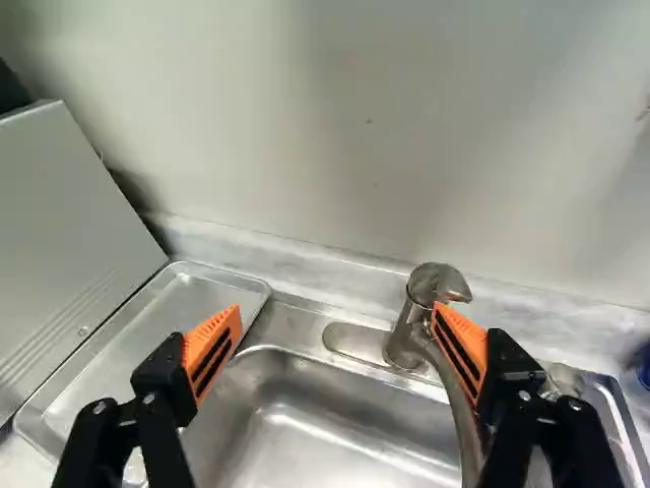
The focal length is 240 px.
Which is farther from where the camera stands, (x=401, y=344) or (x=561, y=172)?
(x=401, y=344)

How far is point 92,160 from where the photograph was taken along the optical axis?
13.36 inches

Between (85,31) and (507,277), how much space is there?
651 mm

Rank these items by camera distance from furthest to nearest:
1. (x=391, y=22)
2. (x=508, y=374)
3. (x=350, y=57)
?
(x=350, y=57) > (x=391, y=22) > (x=508, y=374)

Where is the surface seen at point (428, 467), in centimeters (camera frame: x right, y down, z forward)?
(16.7, 37.6, 42.4)

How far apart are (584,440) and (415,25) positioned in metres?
0.291

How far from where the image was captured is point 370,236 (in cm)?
37.9

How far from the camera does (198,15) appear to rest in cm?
24.4

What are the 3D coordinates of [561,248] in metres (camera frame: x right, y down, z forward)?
(0.286, -0.007, 0.301)

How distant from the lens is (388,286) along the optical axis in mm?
406

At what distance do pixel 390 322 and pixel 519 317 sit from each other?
191 millimetres

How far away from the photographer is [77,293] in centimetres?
35.4

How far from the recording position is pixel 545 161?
0.799 ft

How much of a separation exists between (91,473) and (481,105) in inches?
13.60

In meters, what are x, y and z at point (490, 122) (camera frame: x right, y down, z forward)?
(0.154, -0.130, 0.236)

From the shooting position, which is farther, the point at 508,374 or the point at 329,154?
the point at 329,154

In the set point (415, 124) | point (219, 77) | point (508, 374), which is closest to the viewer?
point (508, 374)

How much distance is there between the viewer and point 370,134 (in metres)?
0.277

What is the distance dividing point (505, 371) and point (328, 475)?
48.0cm

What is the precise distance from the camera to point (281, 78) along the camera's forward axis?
0.865 feet

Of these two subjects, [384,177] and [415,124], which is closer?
[415,124]

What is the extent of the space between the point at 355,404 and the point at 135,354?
373 mm

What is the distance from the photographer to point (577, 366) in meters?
0.365
